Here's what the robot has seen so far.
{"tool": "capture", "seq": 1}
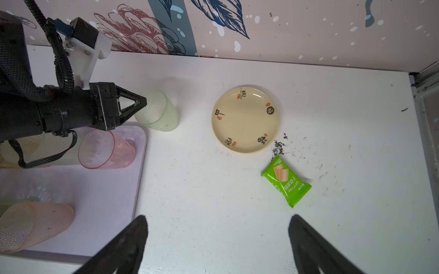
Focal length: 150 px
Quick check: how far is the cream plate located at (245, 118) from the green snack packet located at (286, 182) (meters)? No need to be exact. 0.15 m
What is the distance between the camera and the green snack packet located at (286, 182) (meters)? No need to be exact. 0.30 m
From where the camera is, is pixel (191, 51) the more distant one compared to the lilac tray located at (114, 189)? yes
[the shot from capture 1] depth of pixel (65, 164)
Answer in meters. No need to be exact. 0.33 m
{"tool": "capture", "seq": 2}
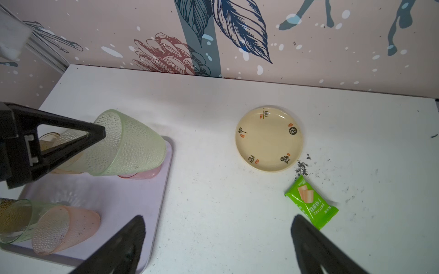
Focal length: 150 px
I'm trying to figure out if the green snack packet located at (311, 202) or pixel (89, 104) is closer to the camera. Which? the green snack packet located at (311, 202)
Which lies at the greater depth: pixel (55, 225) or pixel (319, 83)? pixel (319, 83)
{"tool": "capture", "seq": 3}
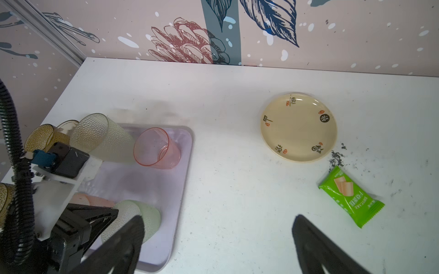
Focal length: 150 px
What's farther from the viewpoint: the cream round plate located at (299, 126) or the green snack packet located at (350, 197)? the cream round plate
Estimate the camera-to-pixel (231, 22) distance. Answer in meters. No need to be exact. 0.37 m
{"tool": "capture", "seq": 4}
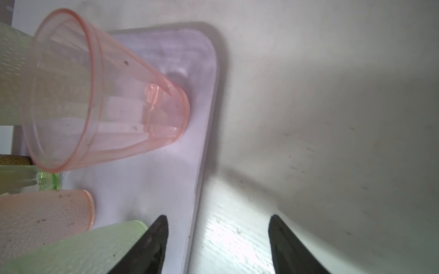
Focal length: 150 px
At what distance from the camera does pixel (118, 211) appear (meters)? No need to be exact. 0.17 m
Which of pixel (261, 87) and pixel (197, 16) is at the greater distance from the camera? pixel (197, 16)
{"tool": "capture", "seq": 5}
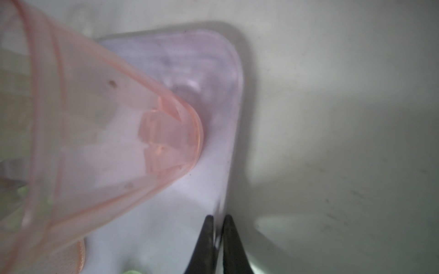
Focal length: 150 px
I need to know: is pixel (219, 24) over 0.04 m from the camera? yes
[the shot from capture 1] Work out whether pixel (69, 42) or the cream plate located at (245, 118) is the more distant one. the cream plate located at (245, 118)
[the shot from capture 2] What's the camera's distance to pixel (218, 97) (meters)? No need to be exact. 0.44 m
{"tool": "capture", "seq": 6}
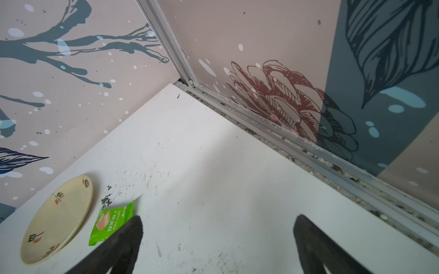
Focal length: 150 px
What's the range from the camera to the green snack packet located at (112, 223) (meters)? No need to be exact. 0.25 m
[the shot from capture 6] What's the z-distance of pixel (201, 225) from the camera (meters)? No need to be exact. 0.22 m
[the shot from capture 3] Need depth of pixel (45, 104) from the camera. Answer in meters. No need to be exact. 0.55 m
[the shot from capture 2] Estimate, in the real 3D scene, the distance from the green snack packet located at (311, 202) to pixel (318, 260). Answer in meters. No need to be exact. 0.27 m
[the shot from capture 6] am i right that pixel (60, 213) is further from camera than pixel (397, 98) yes
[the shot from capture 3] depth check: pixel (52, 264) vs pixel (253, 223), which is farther pixel (253, 223)
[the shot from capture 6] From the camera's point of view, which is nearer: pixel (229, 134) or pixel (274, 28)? pixel (274, 28)
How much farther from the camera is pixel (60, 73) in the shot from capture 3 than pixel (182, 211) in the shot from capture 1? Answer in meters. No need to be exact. 0.25 m
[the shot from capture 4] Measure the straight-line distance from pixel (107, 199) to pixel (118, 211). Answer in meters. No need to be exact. 0.02 m
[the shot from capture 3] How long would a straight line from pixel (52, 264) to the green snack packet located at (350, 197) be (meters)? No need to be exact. 0.42 m
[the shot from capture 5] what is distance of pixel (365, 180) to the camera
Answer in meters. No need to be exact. 0.07 m
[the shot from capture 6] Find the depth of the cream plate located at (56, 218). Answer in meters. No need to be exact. 0.32 m
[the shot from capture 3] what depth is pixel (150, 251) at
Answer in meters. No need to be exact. 0.30 m
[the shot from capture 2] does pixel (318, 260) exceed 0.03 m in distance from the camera yes
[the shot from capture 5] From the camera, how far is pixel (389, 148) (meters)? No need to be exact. 0.07 m
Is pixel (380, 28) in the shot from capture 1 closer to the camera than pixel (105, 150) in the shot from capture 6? yes
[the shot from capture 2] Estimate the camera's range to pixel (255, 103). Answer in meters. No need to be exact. 0.41 m
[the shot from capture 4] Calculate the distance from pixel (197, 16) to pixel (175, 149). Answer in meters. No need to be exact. 0.11 m
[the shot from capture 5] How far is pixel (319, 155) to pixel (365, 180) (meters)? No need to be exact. 0.02 m
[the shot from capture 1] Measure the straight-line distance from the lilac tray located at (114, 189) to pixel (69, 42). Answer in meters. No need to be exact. 0.27 m
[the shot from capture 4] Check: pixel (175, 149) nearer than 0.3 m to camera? yes
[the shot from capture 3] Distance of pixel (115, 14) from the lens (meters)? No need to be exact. 0.42 m
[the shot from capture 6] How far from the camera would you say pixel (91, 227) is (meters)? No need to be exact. 0.28 m
